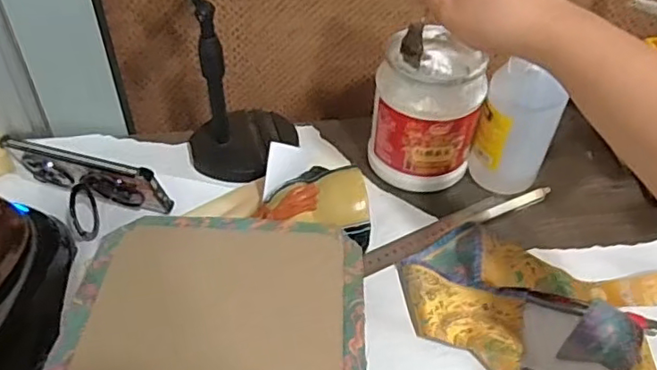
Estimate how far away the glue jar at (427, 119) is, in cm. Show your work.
Opposite edges: (443, 27), (399, 190)
Actual size ≈ 17.6 cm
Size in the image = √((443 − 399)² + (190 − 27)²) = 169 px
Focal length ≈ 560 px
Distance from the camera = focal length × actual size ÷ size in the image = 560 × 17.6 ÷ 169 = 58.3 cm
